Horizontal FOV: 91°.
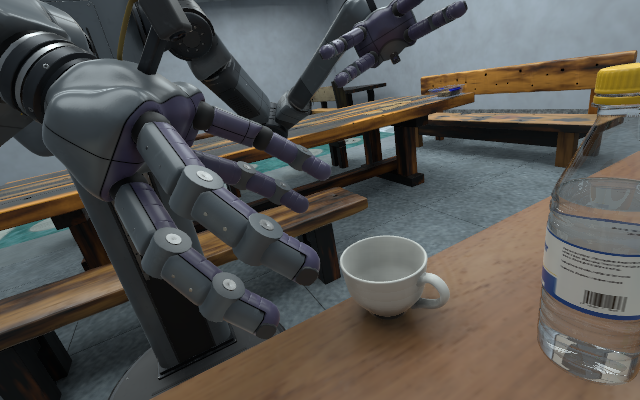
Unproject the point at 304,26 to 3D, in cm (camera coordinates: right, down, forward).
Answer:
(-42.4, -474.8, 853.6)

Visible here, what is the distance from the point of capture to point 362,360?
280 mm

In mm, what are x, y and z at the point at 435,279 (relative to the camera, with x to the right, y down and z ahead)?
(103, 71, 280)

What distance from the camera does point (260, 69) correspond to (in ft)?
27.170

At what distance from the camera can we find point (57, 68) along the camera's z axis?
19.6 centimetres

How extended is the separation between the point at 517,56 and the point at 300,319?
17.381ft

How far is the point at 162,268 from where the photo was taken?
0.560 feet

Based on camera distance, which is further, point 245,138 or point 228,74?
point 228,74

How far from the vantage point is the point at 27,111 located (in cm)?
20.2

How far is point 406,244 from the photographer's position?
1.123 feet

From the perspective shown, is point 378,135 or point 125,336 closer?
point 125,336

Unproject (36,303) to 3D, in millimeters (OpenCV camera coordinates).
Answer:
(-1143, 417, 1257)

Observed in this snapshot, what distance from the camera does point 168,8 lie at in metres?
0.187

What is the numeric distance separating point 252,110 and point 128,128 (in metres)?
0.722

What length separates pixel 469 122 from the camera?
3351 millimetres

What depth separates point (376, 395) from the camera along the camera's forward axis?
0.814ft

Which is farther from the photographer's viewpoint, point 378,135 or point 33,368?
point 378,135

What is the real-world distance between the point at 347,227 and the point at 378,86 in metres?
5.510

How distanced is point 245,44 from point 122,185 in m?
8.902

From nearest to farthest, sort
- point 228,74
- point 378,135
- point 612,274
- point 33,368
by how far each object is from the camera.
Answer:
point 612,274 → point 228,74 → point 33,368 → point 378,135

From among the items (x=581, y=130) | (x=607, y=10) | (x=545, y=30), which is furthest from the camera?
(x=545, y=30)

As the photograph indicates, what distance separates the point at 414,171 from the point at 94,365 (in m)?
2.668

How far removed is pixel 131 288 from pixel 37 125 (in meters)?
0.512
